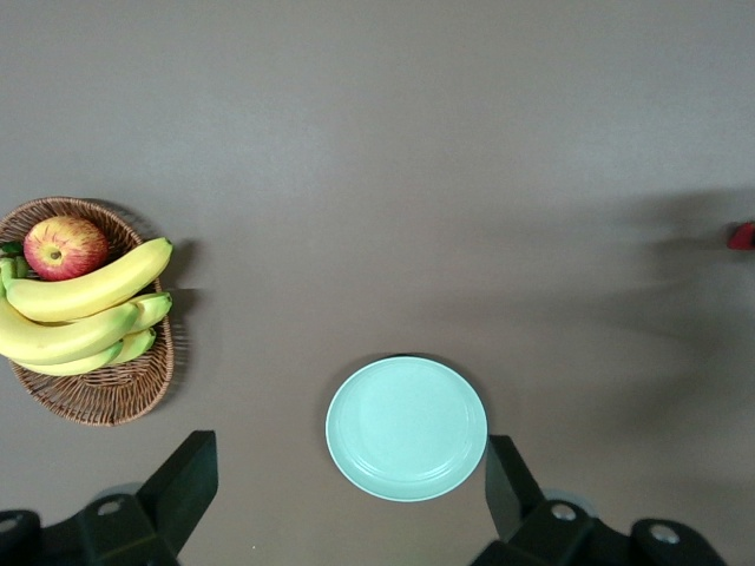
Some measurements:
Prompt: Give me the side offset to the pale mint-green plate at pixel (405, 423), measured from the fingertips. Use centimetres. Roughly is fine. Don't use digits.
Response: right four centimetres

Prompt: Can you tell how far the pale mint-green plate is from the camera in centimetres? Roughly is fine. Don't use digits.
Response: fifty-eight centimetres

